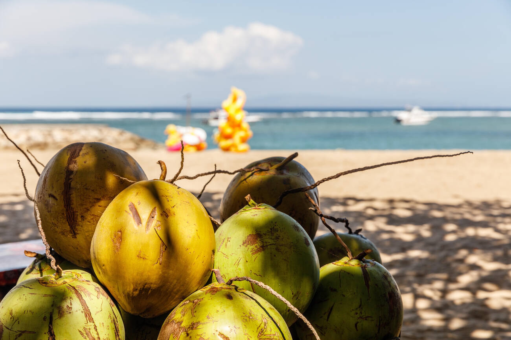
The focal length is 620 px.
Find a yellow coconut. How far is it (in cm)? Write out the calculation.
Position in the image: (153, 247)
Endpoints: (135, 314), (169, 183)
Size in the image = √((169 − 135)² + (314 − 183)²) = 135 px
Physical size ≈ 20.9 cm
Depth = focal length × physical size ÷ size in the image = 620 × 20.9 ÷ 135 = 96.0 cm
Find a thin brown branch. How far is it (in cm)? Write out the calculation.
Position in the image: (356, 171)
Endpoints: (273, 205), (471, 151)
Size in the image = √((471 − 273)² + (205 − 151)²) = 205 px
Physical size ≈ 33.5 cm
Depth = focal length × physical size ÷ size in the image = 620 × 33.5 ÷ 205 = 101.3 cm
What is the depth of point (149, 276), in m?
0.946
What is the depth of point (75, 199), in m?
0.983
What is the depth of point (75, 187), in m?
0.984
